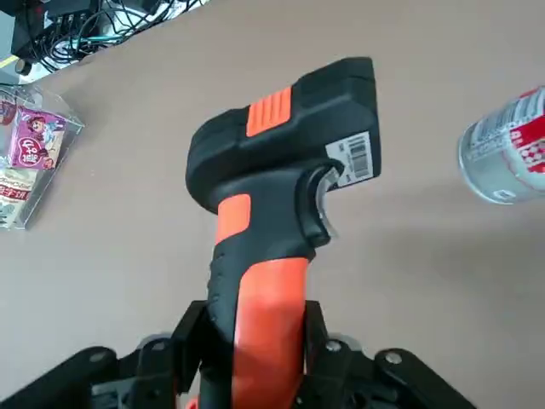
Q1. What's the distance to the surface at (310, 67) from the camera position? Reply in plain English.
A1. Roughly 19.7 inches.

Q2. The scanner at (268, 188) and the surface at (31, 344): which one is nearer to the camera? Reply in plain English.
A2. The scanner at (268, 188), I think.

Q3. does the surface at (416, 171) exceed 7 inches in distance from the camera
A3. yes

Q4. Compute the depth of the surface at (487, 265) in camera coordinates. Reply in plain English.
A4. Close to 14.1 inches.

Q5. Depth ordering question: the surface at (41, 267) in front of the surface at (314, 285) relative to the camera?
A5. no

